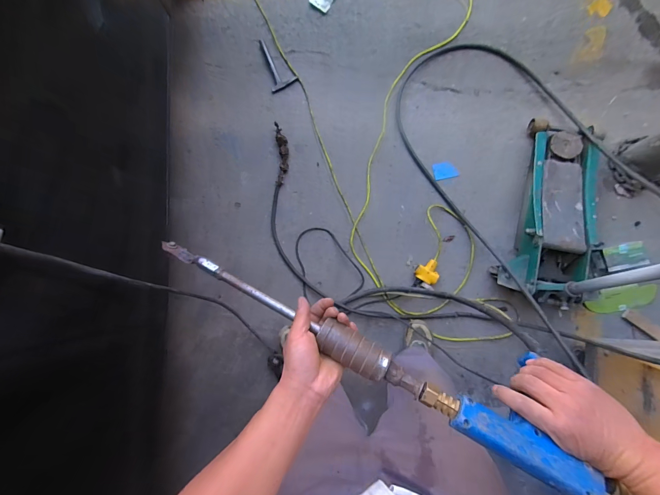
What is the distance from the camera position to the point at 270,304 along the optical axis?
440 millimetres

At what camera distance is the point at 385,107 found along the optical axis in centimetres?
121.0

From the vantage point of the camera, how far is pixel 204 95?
1.310 metres

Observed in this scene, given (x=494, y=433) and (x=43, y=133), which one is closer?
(x=494, y=433)

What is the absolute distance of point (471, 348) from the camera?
44.37 inches

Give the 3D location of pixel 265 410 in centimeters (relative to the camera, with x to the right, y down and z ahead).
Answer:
(-7.7, 19.6, 36.5)

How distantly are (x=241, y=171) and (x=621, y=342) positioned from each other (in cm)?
149.2

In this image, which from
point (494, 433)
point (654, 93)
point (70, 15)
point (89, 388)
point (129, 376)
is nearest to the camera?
point (494, 433)

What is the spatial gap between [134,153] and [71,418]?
696mm

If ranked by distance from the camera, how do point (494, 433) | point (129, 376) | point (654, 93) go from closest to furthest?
point (494, 433), point (129, 376), point (654, 93)

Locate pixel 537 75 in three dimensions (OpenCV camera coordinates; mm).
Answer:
(822, -681, 1198)

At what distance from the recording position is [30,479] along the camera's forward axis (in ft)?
2.016

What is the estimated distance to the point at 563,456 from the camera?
0.341m

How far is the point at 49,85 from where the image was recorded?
92.9cm

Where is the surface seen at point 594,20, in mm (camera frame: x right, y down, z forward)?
(1010, -865, 1151)

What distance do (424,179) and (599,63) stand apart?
0.804 m

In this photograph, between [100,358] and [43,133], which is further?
[43,133]

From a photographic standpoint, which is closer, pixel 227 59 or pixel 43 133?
pixel 43 133

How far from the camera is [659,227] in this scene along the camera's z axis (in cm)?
103.7

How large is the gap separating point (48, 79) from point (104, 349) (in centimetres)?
84.7

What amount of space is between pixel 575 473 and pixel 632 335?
108.5 centimetres

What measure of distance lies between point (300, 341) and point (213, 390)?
3.429ft

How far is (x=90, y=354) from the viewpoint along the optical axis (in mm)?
703
